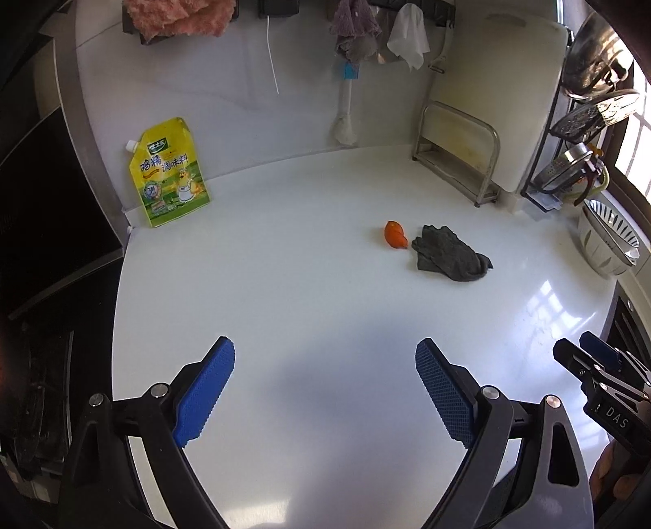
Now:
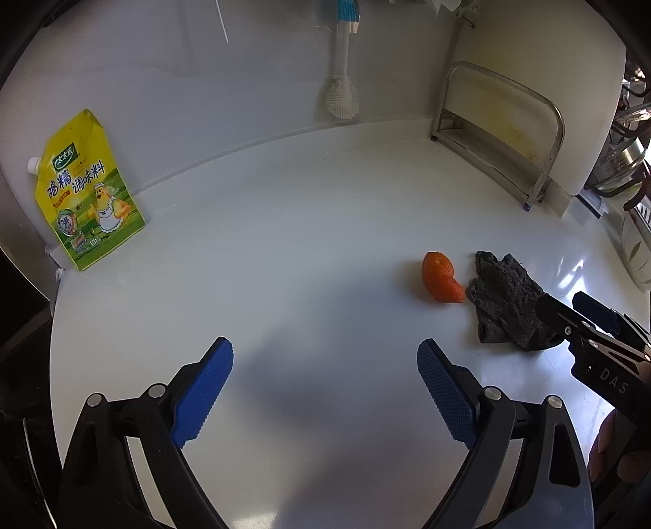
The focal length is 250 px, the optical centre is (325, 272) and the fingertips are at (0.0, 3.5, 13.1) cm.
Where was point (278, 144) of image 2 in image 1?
[302, 159]
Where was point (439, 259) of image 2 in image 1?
[393, 224]
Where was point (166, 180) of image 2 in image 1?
[228, 174]
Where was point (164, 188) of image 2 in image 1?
[226, 179]
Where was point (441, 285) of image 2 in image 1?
[395, 239]
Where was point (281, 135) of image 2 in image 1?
[304, 153]
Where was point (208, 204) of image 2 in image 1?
[255, 193]
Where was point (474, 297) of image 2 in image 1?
[415, 246]
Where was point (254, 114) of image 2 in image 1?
[288, 138]
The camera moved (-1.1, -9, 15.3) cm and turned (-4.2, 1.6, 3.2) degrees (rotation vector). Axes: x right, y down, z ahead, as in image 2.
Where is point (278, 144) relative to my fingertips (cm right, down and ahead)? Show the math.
In image 1: (302, 159)
Lens distortion: too large to triangulate
Depth ≈ 28.7 cm
Right of the camera ≈ -6.1 cm
Down from the camera ≈ -16.5 cm
From the fingertips = (right, down, depth) − fingertips = (-6.1, -16.5, 28.7) − (0.0, 3.5, 13.1) = (-6.1, -20.0, 15.6) cm
Would closing now pinch that exact spot? no
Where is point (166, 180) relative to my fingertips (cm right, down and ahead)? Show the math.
In image 1: (228, 174)
Lens distortion: too large to triangulate
Depth ≈ 24.5 cm
Right of the camera ≈ -19.5 cm
Down from the camera ≈ -11.3 cm
From the fingertips = (right, down, depth) − fingertips = (-19.5, -11.3, 24.5) − (0.0, 3.5, 13.1) = (-19.5, -14.8, 11.4) cm
Would closing now pinch that exact spot? no
